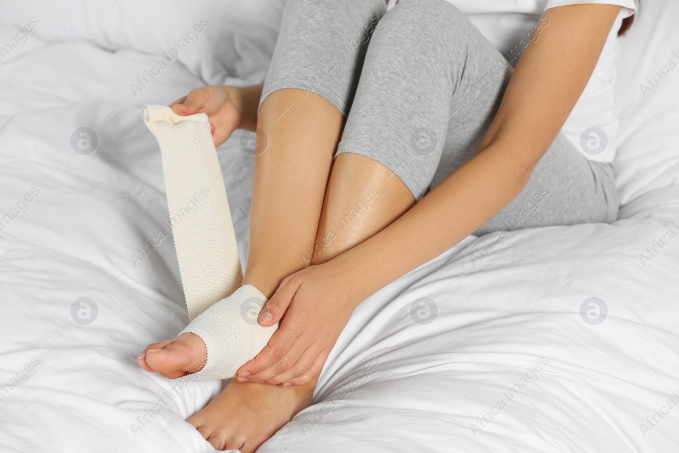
How far is pixel (167,128) from where the picture was taken? Use millimetres. 819 millimetres
The rolled bandage end seen at (168,115): how much farther than pixel (9,368)? Use millimetres. 218 millimetres
How long would a straight line from pixel (167,128) to the rolled bandage end seen at (168,115) be? Use millimetres. 25 millimetres
depth from camera for pixel (331,67)
Use millimetres. 821 millimetres
